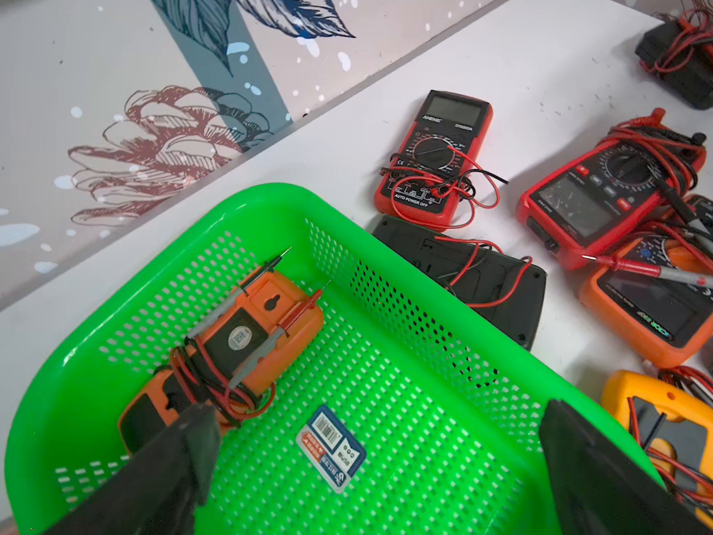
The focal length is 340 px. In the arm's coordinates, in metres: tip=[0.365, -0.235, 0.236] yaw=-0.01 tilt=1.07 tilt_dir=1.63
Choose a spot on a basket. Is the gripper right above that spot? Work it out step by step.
Basket: pixel (425, 426)
Where the gripper would land: (411, 453)
Offset right in the picture ≈ 0.013 m
Offset up in the picture ≈ 0.017 m
Picture right, in the arm's axes = (cos(yaw), sin(yaw)) = (cos(-0.01), sin(-0.01)) = (1.000, -0.010)
Picture up, in the arm's axes = (-sin(yaw), cos(yaw)) = (0.010, 1.000)
Move = offset right · picture right + offset up · picture up = 0.013 · (1.000, -0.010) + 0.017 · (0.010, 1.000) = (0.013, 0.017) m
Target = tip + move = (0.365, -0.235) + (0.013, 0.017) = (0.378, -0.218) m
Length of the move = √(0.013² + 0.017²) = 0.021 m
Lined up (within 0.02 m)? 0.021 ≥ 0.02, so no
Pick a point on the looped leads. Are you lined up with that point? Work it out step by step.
Looped leads: pixel (214, 384)
Where the gripper would land: (411, 453)
Offset right in the picture ≈ -0.151 m
Offset up in the picture ≈ 0.041 m
Picture right, in the arm's axes = (cos(yaw), sin(yaw)) = (cos(-0.01), sin(-0.01)) = (1.000, -0.010)
Picture up, in the arm's axes = (-sin(yaw), cos(yaw)) = (0.010, 1.000)
Move = offset right · picture right + offset up · picture up = -0.151 · (1.000, -0.010) + 0.041 · (0.010, 1.000) = (-0.151, 0.043) m
Target = tip + move = (0.365, -0.235) + (-0.151, 0.043) = (0.214, -0.192) m
Length of the move = √((-0.151)² + 0.043²) = 0.157 m
Lined up (within 0.02 m)? 0.157 ≥ 0.02, so no
